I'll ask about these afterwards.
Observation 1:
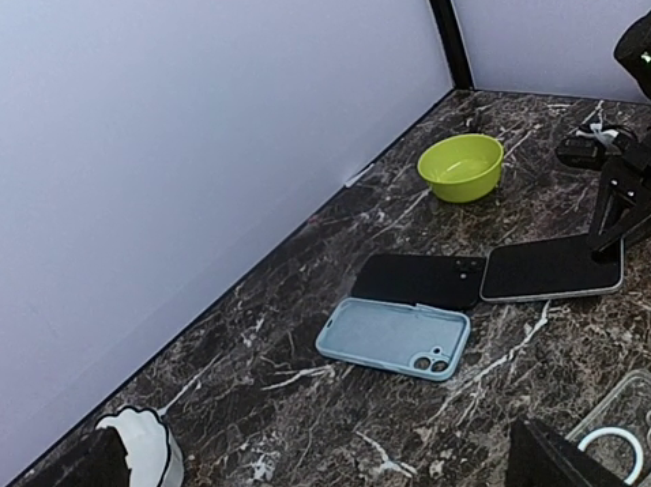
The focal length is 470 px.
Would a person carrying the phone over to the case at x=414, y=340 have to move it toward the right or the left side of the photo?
left

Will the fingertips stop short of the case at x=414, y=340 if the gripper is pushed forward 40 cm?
No

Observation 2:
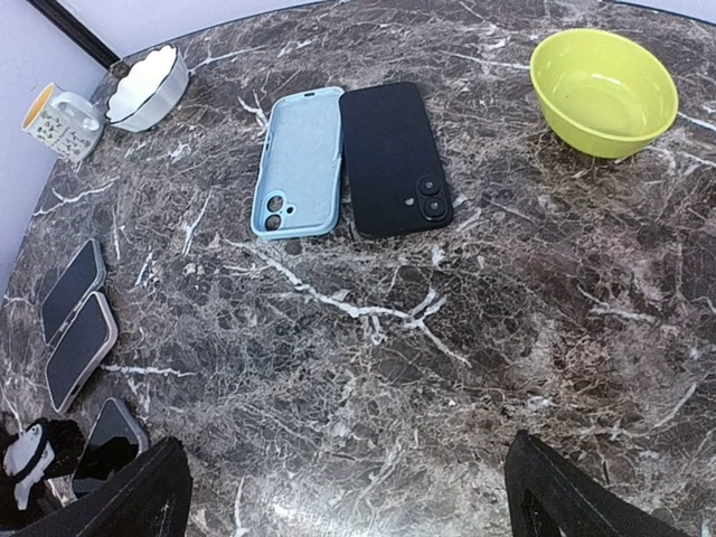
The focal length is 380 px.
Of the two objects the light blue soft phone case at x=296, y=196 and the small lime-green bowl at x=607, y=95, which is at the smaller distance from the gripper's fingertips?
light blue soft phone case

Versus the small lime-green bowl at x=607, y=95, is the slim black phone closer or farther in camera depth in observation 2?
farther

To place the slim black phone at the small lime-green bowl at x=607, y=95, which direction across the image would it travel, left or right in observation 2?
right

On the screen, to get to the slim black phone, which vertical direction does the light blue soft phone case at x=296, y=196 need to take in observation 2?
down

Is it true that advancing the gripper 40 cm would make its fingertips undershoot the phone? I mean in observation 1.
No

